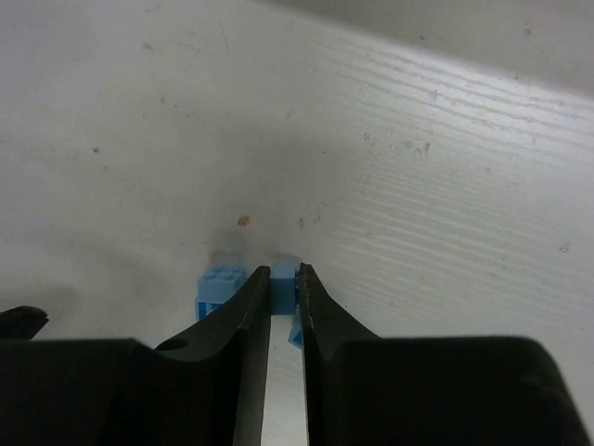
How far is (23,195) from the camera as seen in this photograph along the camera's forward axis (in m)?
0.165

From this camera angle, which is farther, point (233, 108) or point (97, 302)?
point (97, 302)

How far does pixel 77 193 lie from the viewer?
0.162 m

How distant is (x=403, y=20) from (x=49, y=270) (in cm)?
18.8

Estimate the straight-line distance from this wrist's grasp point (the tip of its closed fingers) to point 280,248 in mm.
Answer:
13

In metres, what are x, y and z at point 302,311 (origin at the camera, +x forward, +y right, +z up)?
(0.100, 0.001, -0.023)

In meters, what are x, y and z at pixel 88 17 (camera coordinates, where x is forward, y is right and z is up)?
(0.143, -0.083, 0.082)

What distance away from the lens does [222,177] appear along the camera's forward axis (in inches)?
6.01

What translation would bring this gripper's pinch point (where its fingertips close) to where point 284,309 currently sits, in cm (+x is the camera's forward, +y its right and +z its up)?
(-0.6, 0.0, -1.3)

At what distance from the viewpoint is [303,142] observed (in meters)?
0.146

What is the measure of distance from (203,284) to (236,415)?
0.287 ft

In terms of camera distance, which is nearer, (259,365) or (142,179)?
(259,365)

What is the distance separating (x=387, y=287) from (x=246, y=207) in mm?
69

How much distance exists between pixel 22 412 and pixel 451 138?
0.474ft

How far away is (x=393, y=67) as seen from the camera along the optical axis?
0.135m

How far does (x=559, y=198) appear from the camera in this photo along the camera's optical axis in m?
0.140

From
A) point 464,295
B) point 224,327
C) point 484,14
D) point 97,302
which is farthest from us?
point 97,302

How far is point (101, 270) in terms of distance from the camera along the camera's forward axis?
0.557ft

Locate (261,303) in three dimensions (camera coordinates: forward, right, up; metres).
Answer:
(0.108, -0.011, -0.023)

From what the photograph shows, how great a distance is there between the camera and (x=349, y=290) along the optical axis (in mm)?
159

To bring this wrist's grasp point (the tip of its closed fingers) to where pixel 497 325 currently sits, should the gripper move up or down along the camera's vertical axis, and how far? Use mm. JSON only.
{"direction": "down", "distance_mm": 23}

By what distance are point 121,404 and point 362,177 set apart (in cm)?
12.6

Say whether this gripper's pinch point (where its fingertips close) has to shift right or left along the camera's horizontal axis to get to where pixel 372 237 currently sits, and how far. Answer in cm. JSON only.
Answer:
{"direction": "right", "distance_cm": 3.6}

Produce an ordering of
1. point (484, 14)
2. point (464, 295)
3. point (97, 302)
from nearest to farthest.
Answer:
point (484, 14)
point (464, 295)
point (97, 302)

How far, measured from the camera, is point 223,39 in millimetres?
140

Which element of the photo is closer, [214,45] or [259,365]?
[259,365]

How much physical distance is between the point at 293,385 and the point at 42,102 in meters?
0.167
